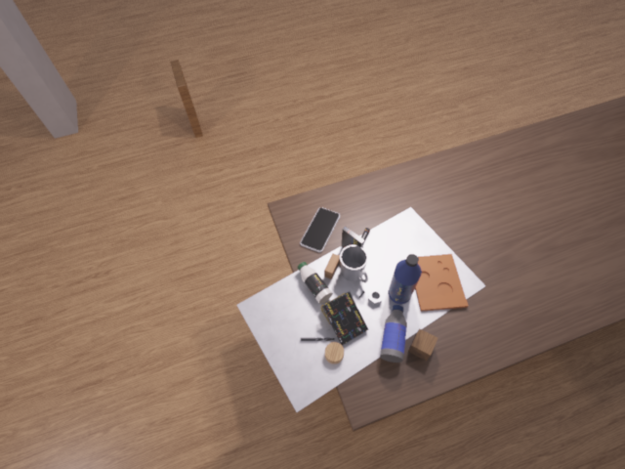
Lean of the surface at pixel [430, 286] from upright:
90°
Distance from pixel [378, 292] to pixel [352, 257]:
12.9 cm
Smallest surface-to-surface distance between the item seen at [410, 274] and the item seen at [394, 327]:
2.3 cm
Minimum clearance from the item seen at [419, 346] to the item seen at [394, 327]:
1.4 cm
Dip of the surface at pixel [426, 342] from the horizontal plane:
0°
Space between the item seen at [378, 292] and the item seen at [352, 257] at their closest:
2.2 cm
